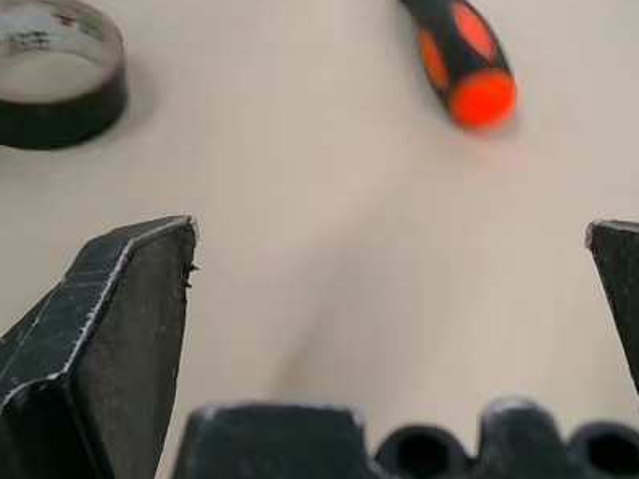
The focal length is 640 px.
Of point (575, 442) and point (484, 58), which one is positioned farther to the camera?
point (484, 58)

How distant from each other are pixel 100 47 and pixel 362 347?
11.9 centimetres

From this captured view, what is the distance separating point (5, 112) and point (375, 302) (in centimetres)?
10.9

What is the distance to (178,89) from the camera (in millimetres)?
199

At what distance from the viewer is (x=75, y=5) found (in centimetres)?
19.4

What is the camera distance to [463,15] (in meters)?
0.222

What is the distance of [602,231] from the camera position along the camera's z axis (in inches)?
3.92

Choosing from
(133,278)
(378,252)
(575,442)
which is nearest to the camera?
(575,442)

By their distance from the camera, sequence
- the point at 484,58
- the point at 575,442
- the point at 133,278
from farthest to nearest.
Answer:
1. the point at 484,58
2. the point at 133,278
3. the point at 575,442

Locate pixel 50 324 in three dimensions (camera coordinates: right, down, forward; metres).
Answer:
(-0.027, 0.009, 0.065)

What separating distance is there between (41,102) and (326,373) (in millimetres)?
103

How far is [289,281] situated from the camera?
0.160m

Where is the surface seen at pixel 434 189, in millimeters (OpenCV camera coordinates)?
(35, -15, 191)

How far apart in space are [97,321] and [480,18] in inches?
7.77

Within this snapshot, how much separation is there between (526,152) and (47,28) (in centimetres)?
15.5

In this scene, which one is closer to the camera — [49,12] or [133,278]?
[133,278]

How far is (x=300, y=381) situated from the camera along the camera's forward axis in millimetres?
143

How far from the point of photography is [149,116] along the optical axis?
7.43 inches

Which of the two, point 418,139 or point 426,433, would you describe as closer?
point 426,433

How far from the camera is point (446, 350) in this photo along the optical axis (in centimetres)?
15.4

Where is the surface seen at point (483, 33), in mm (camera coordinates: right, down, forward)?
(57, -72, 216)

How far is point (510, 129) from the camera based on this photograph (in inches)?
8.42
